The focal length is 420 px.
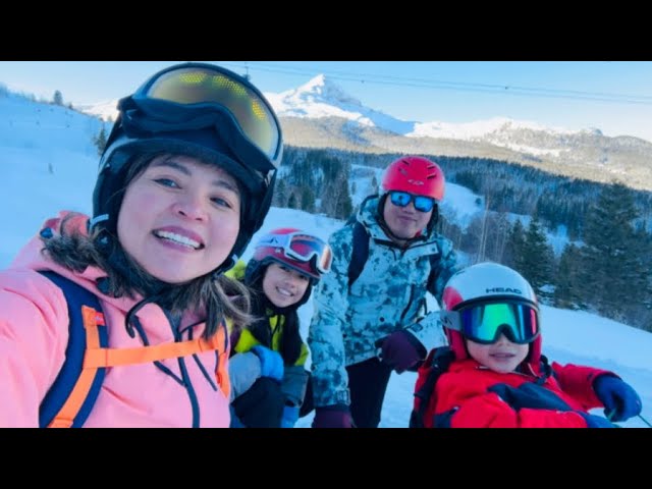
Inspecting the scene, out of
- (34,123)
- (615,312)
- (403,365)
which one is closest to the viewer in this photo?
(403,365)

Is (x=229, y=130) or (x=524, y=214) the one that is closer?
(x=229, y=130)

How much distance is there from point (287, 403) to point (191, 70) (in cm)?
198

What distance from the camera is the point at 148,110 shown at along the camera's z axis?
1589 millimetres

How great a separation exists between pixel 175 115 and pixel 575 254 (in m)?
41.2

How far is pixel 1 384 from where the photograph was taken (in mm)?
914

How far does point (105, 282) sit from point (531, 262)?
114 ft

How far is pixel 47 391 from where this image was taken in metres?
1.03

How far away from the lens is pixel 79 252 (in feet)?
4.26

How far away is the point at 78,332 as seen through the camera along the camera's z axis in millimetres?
1116

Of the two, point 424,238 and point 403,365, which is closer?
point 403,365

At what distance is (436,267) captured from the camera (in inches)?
125

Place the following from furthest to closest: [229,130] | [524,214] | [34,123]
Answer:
[524,214] > [34,123] > [229,130]

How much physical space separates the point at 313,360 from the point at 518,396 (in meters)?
1.12

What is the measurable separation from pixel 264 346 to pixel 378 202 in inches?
53.0

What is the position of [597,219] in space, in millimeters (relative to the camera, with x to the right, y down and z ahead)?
(22701, -2087, 34812)

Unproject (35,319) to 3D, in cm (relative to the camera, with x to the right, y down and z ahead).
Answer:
(-71, 18, 102)

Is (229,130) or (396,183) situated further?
(396,183)

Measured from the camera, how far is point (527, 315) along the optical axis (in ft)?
7.77

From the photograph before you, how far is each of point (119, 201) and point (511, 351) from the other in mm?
2100

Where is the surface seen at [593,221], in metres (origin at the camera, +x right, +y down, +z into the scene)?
(22.44, -1.92, 34.94)

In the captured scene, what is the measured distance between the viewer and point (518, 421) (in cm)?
182

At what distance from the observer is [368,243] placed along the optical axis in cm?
300
